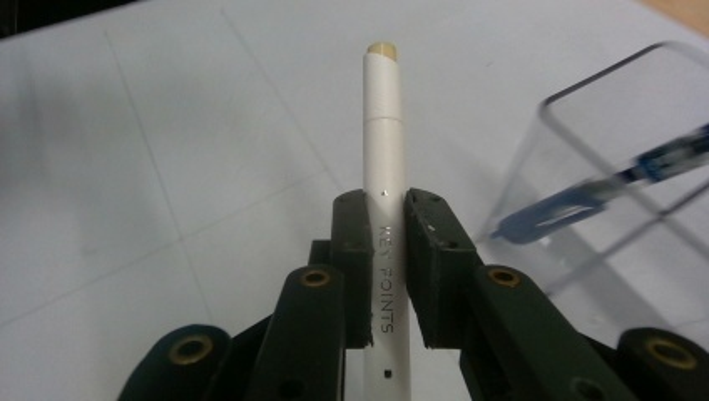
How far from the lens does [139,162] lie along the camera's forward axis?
0.775ft

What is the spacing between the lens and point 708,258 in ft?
0.624

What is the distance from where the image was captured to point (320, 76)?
27.4cm

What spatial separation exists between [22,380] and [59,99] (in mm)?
197

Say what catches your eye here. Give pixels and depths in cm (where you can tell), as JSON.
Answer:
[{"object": "clear box", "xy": [611, 117]}, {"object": "white pen", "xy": [385, 126], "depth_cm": 9.6}]

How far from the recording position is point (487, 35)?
0.958 ft

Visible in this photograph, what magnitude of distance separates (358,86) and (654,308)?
0.219 meters

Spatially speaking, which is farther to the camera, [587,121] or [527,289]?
[587,121]

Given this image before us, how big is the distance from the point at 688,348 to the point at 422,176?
17.3 centimetres

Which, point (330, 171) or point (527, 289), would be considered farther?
point (330, 171)

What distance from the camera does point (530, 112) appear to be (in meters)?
0.248

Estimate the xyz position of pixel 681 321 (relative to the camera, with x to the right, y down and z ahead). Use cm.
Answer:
(15.8, 5.9, 17.5)

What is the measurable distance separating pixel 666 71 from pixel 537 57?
0.484 ft

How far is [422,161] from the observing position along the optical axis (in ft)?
0.753

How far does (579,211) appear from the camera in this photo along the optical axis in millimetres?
149

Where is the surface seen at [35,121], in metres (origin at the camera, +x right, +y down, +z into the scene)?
(-0.227, -0.056, 0.257)

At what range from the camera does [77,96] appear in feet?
0.884

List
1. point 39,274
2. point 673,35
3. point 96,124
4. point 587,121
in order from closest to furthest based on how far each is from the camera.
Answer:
1. point 587,121
2. point 39,274
3. point 96,124
4. point 673,35
